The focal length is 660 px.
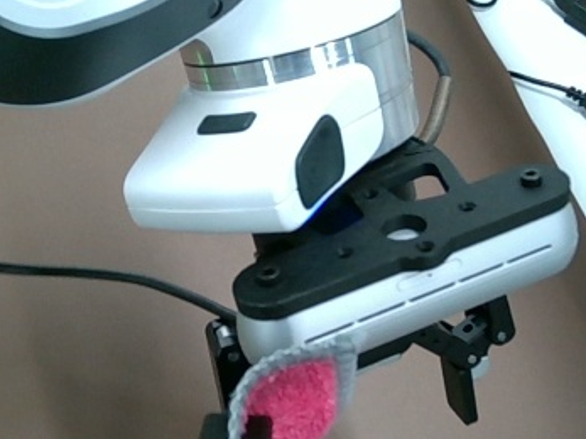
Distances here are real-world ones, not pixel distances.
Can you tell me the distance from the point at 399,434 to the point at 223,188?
0.388 metres

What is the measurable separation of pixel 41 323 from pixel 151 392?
0.363ft

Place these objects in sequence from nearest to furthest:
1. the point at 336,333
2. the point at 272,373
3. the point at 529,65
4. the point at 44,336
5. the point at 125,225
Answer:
the point at 272,373 → the point at 336,333 → the point at 44,336 → the point at 125,225 → the point at 529,65

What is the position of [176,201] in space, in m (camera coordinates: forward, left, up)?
(0.222, 0.040, 0.006)

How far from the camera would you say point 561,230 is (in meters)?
0.238

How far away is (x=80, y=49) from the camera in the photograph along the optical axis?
0.593 ft

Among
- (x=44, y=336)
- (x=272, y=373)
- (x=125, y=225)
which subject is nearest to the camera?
(x=272, y=373)

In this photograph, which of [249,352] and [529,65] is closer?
[249,352]

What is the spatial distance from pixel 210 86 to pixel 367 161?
0.070m

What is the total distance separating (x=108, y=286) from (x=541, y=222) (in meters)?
0.417

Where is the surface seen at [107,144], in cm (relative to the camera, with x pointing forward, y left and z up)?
(63.6, 18.2, 7.3)

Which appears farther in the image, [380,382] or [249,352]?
[380,382]

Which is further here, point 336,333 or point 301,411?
point 336,333

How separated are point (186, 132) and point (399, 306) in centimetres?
10.0

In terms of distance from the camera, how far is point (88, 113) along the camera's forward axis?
25.61 inches

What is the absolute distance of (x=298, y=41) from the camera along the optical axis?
23.3 centimetres

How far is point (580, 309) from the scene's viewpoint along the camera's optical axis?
613 millimetres

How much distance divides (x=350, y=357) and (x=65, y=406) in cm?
42.4

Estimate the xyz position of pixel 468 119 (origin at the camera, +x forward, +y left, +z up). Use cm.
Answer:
(70.9, -19.0, 10.9)

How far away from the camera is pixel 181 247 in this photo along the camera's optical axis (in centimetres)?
59.3

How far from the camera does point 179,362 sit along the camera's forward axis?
542 millimetres

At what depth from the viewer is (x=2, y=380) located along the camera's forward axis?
51.7 centimetres

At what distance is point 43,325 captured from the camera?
54.2 cm
